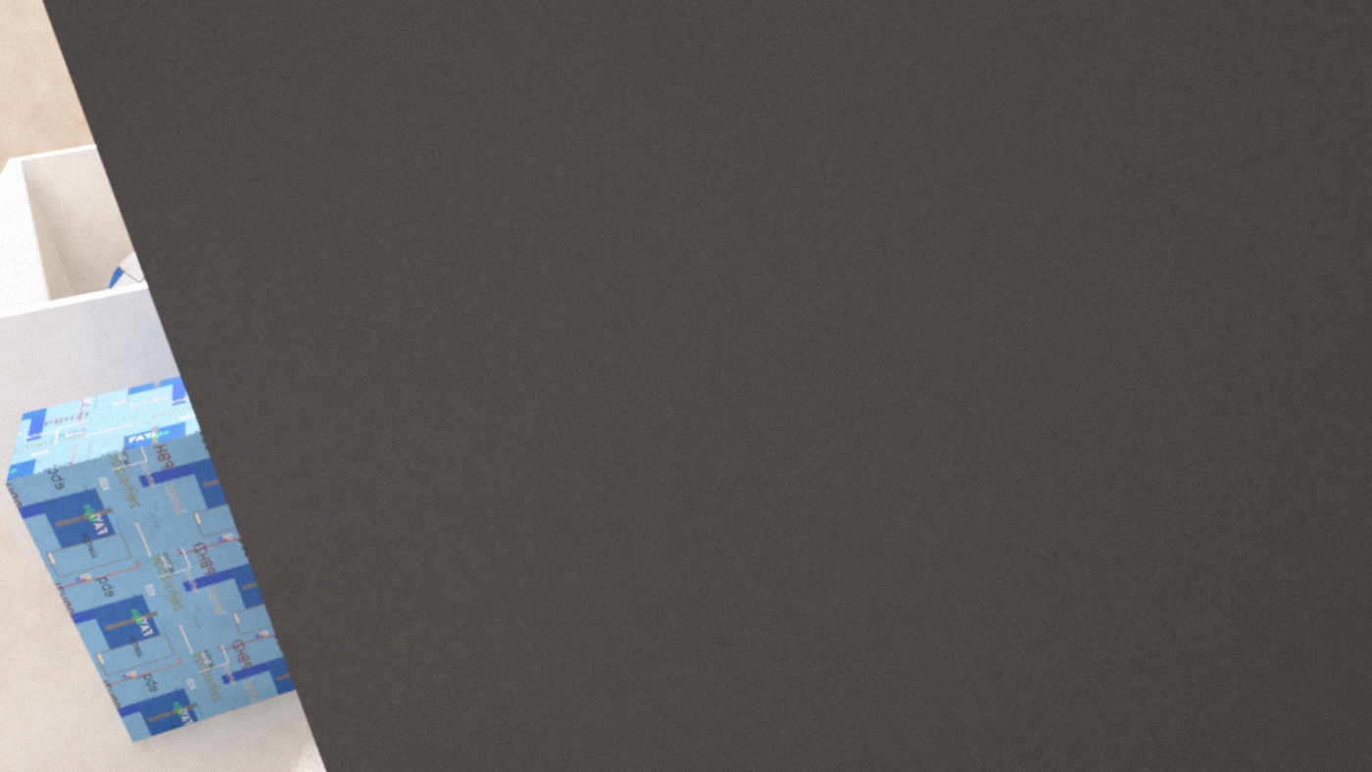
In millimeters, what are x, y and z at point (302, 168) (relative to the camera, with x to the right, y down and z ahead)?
(-105, -59, 298)

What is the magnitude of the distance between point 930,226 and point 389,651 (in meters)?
0.26

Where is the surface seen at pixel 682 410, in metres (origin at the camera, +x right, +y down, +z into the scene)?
(-0.001, 0.006, 0.296)

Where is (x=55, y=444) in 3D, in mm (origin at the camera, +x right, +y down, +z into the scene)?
(-273, 25, 473)

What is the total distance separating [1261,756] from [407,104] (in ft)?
0.92

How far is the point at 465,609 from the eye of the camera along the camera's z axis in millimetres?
373

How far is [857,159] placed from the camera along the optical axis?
242 mm

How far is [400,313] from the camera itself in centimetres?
31.3

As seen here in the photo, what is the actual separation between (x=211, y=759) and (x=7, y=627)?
0.18m

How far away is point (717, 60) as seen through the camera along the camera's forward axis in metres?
0.24

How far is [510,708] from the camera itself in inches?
15.49

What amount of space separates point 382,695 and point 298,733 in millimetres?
143

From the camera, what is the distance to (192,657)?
52.2 cm

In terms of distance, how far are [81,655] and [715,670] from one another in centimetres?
41.7

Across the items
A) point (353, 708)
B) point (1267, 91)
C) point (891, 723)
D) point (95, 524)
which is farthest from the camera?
point (95, 524)

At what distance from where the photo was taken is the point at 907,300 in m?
0.26

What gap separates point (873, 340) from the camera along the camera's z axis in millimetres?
264

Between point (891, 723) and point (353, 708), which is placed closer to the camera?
point (891, 723)

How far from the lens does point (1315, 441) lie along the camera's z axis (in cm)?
23.9

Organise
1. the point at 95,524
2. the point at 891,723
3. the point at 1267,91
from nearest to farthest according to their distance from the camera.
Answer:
the point at 1267,91 → the point at 891,723 → the point at 95,524

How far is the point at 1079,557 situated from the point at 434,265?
18.6 centimetres

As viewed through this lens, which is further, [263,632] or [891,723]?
[263,632]
